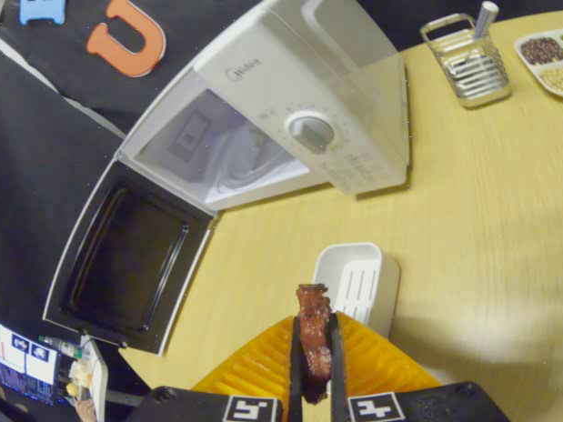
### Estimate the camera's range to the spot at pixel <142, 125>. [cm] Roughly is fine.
37 centimeters

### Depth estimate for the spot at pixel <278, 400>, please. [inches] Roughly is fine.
3 inches

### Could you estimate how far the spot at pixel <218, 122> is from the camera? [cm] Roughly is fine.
63 centimeters

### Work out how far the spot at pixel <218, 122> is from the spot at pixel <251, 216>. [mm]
283 millimeters

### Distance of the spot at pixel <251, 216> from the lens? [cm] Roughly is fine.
51 centimeters

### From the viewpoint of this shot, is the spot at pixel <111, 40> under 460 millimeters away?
nope

